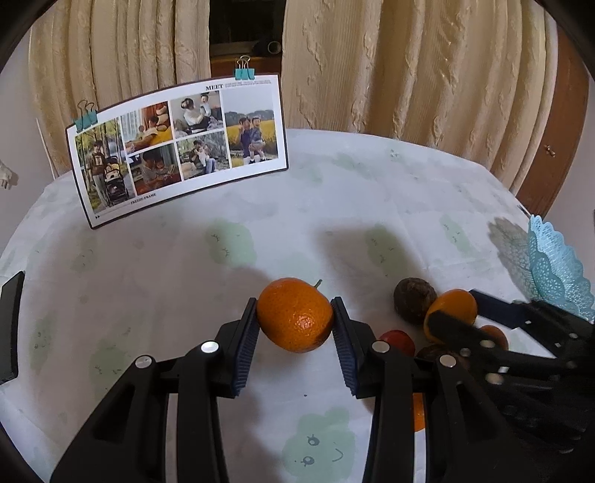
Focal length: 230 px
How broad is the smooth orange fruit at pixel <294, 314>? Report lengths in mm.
I'd estimate 38 millimeters.
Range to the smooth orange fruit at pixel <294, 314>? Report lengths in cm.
Roughly 9.7 centimeters from the viewpoint.
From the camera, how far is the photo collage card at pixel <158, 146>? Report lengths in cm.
I'd say 22.1 centimeters.
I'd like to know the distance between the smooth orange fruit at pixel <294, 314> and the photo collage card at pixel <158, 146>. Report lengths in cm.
About 25.4 centimeters.
